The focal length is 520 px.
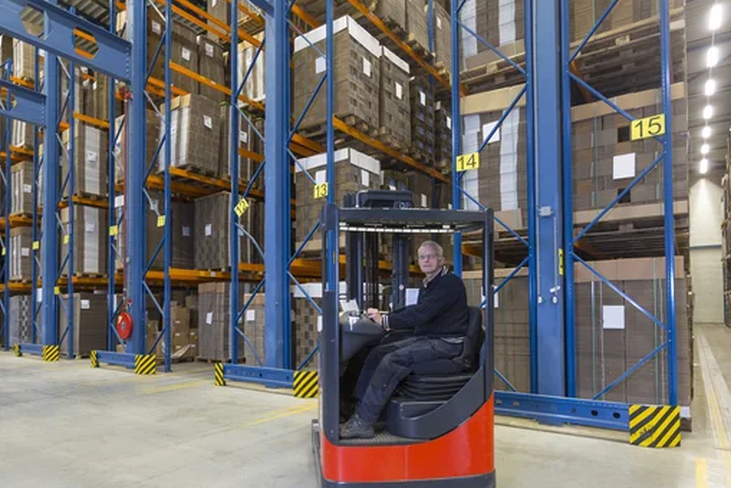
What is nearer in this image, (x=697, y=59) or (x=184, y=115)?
(x=184, y=115)

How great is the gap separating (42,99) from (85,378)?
6.34m

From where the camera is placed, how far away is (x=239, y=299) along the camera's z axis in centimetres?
863

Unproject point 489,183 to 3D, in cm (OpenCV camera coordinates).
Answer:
(136, -67, 584)

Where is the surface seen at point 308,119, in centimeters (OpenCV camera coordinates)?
(-80, -173, 731)

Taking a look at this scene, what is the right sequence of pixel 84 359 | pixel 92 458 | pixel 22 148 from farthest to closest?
pixel 22 148 > pixel 84 359 > pixel 92 458

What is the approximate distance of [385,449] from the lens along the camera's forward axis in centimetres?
306

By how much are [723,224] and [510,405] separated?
67.1ft

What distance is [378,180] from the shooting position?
7.78 metres

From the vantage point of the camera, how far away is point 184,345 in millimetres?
9917

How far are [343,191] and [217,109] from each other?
3.75 meters

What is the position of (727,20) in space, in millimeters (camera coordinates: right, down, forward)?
(9621, -5939, 14376)

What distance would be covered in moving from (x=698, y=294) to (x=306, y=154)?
79.6 ft

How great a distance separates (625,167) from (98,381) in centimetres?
762

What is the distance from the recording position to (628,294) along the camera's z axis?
16.1ft

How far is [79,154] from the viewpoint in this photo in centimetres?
1067

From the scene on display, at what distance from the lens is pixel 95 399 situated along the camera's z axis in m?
6.40

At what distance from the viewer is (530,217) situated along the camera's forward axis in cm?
537

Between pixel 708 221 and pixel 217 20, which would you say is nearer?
pixel 217 20

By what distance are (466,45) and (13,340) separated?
12502 millimetres

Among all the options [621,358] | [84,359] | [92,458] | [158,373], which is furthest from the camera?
[84,359]

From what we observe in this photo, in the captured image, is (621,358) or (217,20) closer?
(621,358)

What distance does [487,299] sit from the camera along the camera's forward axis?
3.32 metres
